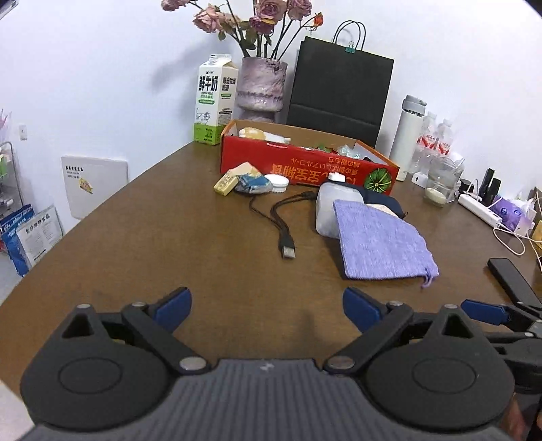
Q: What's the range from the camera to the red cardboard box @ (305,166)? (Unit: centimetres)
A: 41.8 cm
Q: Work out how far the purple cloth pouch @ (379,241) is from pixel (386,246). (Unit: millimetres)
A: 10 mm
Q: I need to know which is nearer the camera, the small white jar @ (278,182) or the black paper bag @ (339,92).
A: The small white jar
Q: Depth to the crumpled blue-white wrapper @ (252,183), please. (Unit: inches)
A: 14.5 in
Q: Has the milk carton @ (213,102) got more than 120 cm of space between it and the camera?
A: No
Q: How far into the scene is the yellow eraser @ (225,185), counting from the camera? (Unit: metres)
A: 0.359 m
